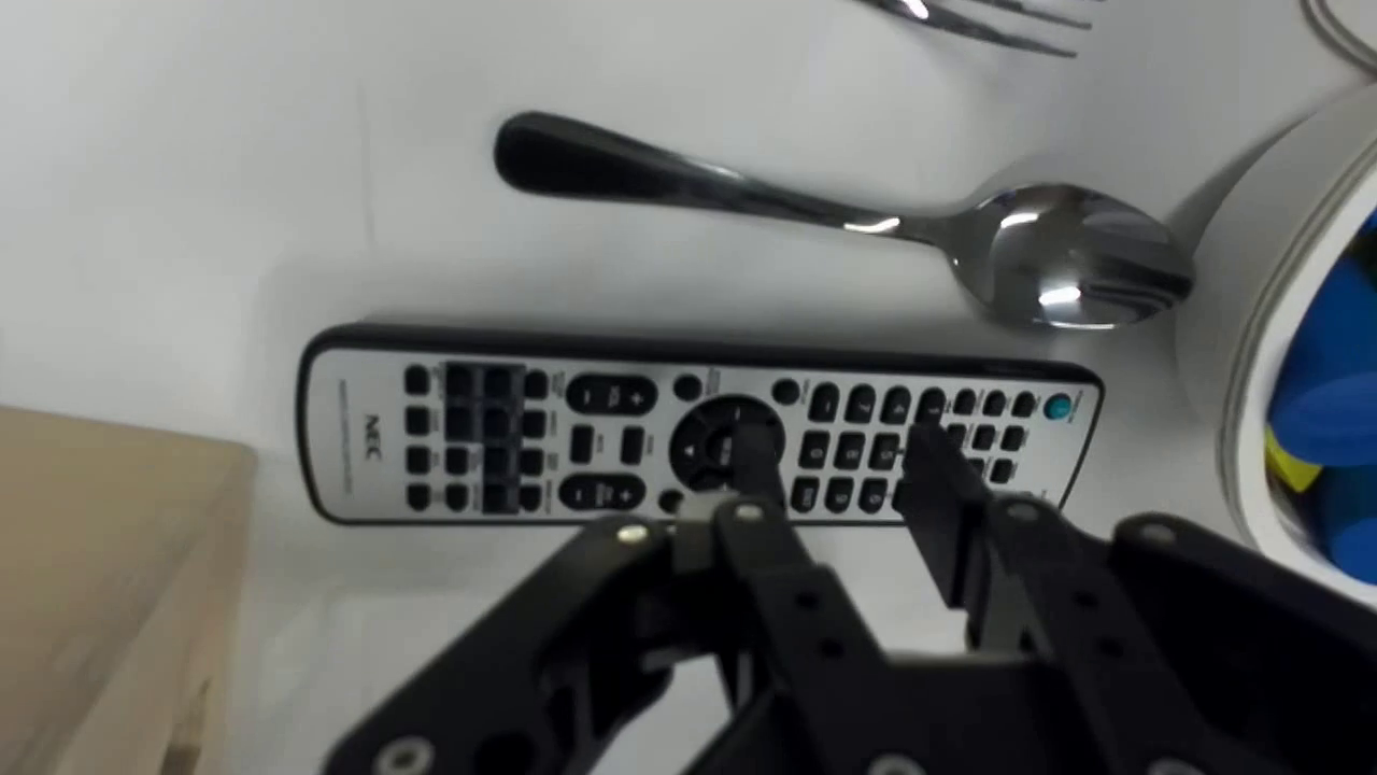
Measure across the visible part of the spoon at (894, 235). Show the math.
Physical size ≈ 18.1 cm
Edge pixels: (506, 182), (1195, 276)
Apparent size = √((1195 - 506)² + (276 - 182)²) = 695 px
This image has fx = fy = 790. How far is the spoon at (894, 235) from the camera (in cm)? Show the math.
Depth = focal length × physical size / apparent size = 790 × 18.1 / 695 = 20.6 cm
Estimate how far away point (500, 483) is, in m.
0.197
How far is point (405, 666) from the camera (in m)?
0.239
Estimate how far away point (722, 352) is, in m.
0.195
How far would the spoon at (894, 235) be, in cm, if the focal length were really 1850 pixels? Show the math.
Depth = focal length × physical size / apparent size = 1850 × 18.1 / 695 = 48.2 cm
